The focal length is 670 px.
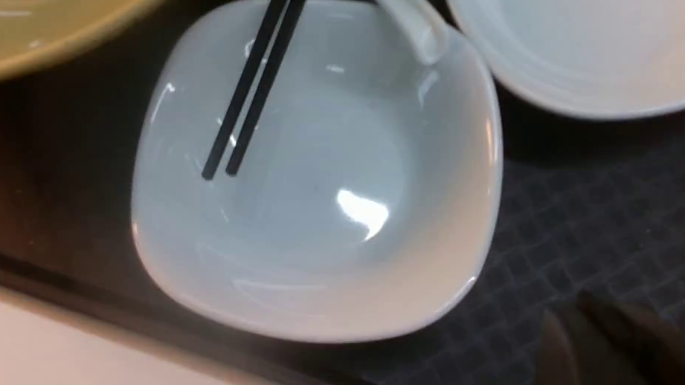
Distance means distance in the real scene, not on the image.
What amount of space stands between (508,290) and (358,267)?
5.7 centimetres

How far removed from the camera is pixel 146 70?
0.929ft

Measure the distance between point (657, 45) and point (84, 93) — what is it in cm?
23.5

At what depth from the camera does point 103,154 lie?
0.892 ft

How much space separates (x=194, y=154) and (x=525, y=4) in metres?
0.149

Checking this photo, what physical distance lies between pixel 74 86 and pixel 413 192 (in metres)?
0.148

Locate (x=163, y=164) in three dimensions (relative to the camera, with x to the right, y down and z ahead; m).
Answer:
(-0.064, -0.010, 0.239)

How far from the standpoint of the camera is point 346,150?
26.2cm

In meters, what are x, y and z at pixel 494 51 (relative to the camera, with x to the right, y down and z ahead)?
(0.058, -0.054, 0.256)

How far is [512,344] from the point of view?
0.246 metres

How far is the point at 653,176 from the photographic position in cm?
26.5

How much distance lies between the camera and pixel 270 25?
0.247 metres

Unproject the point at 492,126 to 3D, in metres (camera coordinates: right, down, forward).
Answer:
(0.053, -0.023, 0.237)

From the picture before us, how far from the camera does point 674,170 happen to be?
26.5 centimetres

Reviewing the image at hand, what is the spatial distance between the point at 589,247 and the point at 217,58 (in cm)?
15.7

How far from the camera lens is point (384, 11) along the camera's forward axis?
0.252 metres

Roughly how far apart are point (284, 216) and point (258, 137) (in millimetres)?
33

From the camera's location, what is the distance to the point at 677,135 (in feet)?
0.884
